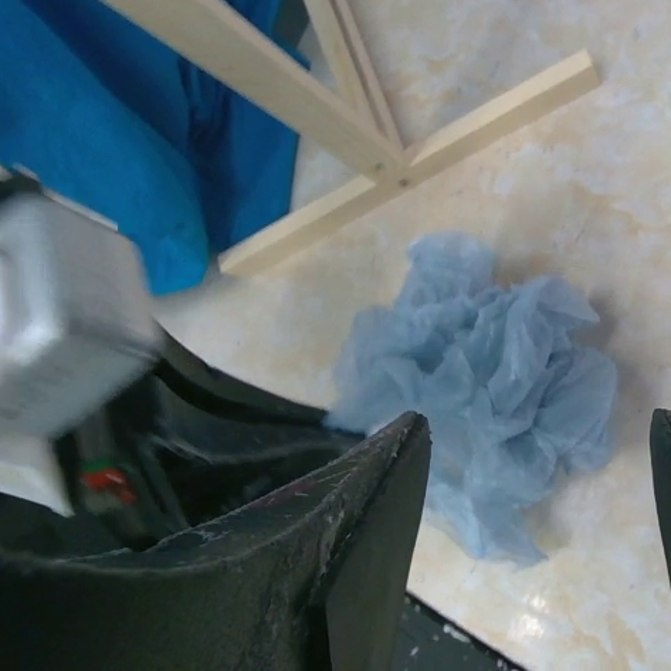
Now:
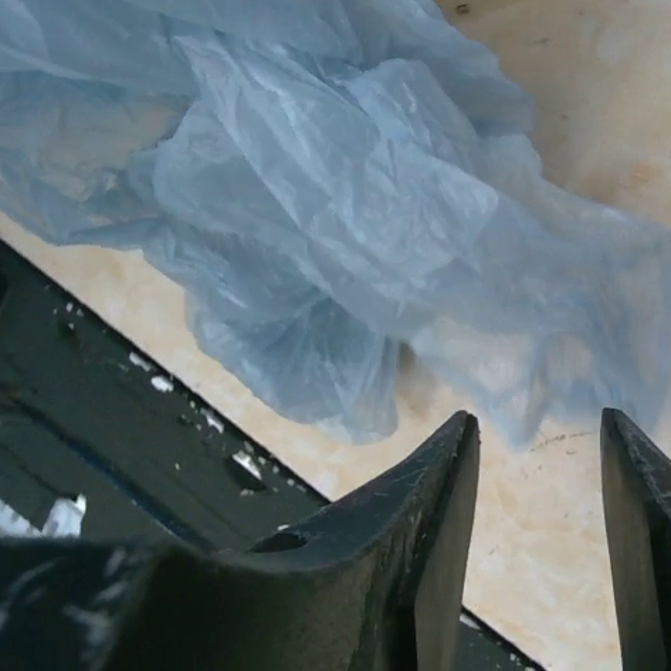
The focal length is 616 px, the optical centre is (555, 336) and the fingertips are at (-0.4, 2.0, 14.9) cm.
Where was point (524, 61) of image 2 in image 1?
[449, 206]
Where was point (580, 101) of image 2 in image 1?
[489, 223]
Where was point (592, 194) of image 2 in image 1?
[507, 283]
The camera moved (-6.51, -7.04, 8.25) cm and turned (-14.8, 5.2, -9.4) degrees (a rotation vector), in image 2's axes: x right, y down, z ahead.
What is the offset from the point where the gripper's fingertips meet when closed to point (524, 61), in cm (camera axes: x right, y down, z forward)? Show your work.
Match in image 1: (449, 206)
Lens distortion: small
Corrected for the turn = (449, 206) rotated by (14.8, -5.2, 9.4) degrees = (416, -1)
Parallax in x = 416 - 524 = -108 px
Pixels from centre = 416 - 555 = -139 px
Depth = (focal length * move right - pixels from centre * move ahead) / parallax = (616 * (-6.51) - (-139) * 8.25) / (-108) = (-4010.16 - (-1146.75)) / (-108) = -2863.41 / (-108) = 26.5 cm
Right of the camera = (x - centre x) * depth / focal length = (524 - 555) * 26.5 / 616 = -1.3 cm
Down from the camera = (y - centre y) * depth / focal length = (61 - 336) * 26.5 / 616 = -11.8 cm
From the fingertips = (right, down, depth) - fingertips = (-1.3, -11.8, 26.5) - (-0.4, 2.0, 14.9) = (-0.9, -13.8, 11.6) cm
Between the fingers? no
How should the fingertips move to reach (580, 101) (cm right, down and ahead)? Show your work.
Match in image 1: (489, 223)
Lens distortion: small
Corrected for the turn = (489, 223) rotated by (14.8, -5.2, 9.4) degrees = (459, 28)
Parallax in x = 459 - 580 = -121 px
Pixels from centre = 459 - 555 = -96 px
Depth = (focal length * move right - pixels from centre * move ahead) / parallax = (616 * (-6.51) - (-96) * 8.25) / (-121) = (-4010.16 - (-792)) / (-121) = -3218.16 / (-121) = 26.6 cm
Right of the camera = (x - centre x) * depth / focal length = (580 - 555) * 26.6 / 616 = 1.1 cm
Down from the camera = (y - centre y) * depth / focal length = (101 - 336) * 26.6 / 616 = -10.1 cm
From the fingertips = (right, down, depth) - fingertips = (1.1, -10.1, 26.6) - (-0.4, 2.0, 14.9) = (1.5, -12.1, 11.7) cm
Between the fingers? no
